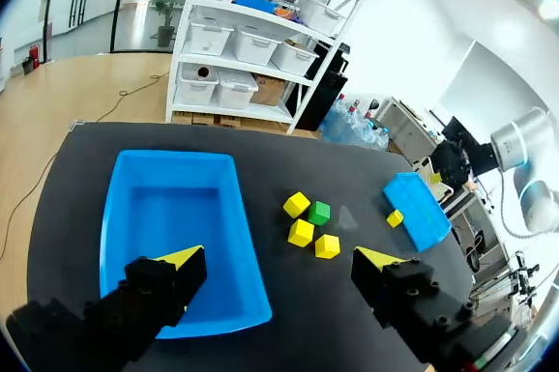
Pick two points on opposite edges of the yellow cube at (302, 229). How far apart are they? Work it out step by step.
Physical size ~ 3.9 cm
Opposite edges: (297, 244), (305, 221)
Size in the image = sqrt((305 - 297)**2 + (244 - 221)**2) = 24 px
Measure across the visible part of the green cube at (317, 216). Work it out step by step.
Physical size ~ 4.2 cm
Opposite edges: (315, 224), (323, 202)
Size in the image = sqrt((323 - 315)**2 + (224 - 202)**2) = 23 px
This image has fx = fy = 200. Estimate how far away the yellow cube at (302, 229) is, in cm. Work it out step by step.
Depth = focal length * physical size / size in the image = 200 * 3.9 / 24 = 32.5 cm
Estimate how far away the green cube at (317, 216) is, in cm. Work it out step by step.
Depth = focal length * physical size / size in the image = 200 * 4.2 / 23 = 36.5 cm
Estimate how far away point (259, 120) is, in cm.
186.1
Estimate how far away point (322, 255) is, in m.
0.311
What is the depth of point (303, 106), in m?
1.742
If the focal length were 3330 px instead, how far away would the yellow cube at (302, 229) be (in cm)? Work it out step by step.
Depth = focal length * physical size / size in the image = 3330 * 3.9 / 24 = 541.1 cm
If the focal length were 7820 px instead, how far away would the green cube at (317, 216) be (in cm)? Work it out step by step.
Depth = focal length * physical size / size in the image = 7820 * 4.2 / 23 = 1428.0 cm
